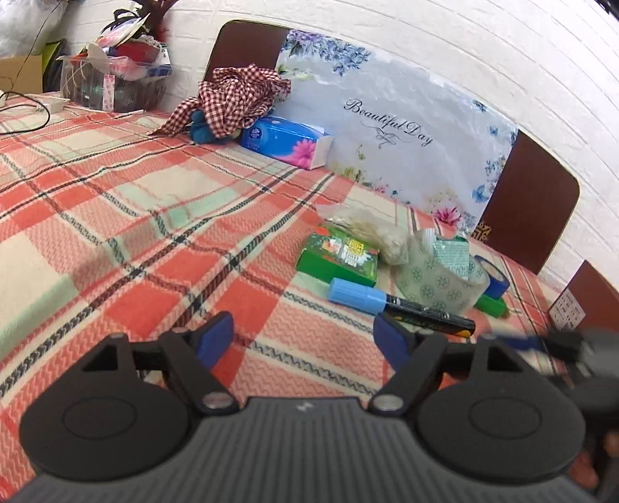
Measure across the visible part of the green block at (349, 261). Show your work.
Real size: about 6.2 cm
Endpoints: (304, 243), (376, 273)
Apparent size = sqrt((376 - 304)^2 + (273 - 243)^2) = 78 px
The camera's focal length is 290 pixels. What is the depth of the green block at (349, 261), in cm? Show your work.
Depth = focal length * real size / apparent size = 290 * 6.2 / 78 = 23.1 cm
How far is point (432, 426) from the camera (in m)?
0.049
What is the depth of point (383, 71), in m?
0.430
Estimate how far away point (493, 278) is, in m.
0.259
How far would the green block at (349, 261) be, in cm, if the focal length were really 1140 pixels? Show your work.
Depth = focal length * real size / apparent size = 1140 * 6.2 / 78 = 90.6 cm
